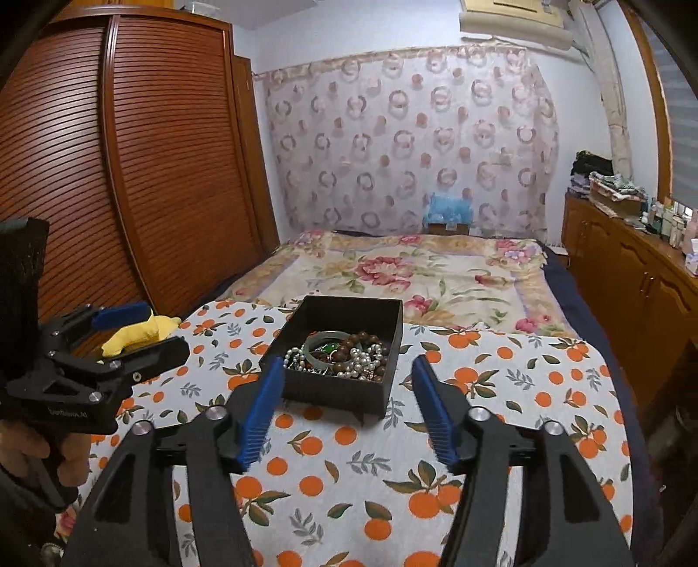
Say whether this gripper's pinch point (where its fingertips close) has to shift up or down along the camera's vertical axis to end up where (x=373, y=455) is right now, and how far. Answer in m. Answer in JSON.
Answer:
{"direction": "down", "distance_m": 0.110}

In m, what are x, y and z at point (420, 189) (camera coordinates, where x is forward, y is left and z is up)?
(1.904, -0.562, 0.801)

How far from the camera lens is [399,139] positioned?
174.3 centimetres

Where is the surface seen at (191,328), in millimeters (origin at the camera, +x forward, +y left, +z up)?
(422, 280, -61)

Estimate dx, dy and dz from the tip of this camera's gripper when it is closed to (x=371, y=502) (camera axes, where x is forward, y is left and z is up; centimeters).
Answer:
(4.3, -1.9, -13.5)

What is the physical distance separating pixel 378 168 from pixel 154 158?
1602 mm

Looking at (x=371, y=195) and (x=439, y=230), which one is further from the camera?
(x=371, y=195)

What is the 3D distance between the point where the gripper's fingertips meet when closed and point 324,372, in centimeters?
17.0

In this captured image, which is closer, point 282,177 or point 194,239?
point 194,239

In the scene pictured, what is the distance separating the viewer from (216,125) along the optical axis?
0.97m

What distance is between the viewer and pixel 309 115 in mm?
1813

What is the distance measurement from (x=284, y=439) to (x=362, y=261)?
1075mm

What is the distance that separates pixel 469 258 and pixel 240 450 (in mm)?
1254

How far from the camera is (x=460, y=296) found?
2.954ft

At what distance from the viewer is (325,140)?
1.90 m

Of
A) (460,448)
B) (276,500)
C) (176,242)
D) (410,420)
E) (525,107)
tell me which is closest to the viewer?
(460,448)

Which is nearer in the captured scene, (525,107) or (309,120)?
(525,107)

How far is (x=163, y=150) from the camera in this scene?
2.454 feet

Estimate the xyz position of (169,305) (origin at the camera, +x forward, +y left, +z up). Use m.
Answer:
(0.883, 0.693, -0.042)

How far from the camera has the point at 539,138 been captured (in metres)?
1.32

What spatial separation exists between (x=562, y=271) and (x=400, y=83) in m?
1.66

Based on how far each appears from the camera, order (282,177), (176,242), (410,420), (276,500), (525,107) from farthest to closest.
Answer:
1. (282,177)
2. (525,107)
3. (176,242)
4. (410,420)
5. (276,500)

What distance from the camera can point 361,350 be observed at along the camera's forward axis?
29.9 cm

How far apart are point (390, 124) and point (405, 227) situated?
0.83 meters

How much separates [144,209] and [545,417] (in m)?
1.16

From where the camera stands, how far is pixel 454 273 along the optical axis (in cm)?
105.4

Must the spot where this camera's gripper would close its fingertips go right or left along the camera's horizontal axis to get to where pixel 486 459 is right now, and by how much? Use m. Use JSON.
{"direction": "right", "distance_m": 0.034}
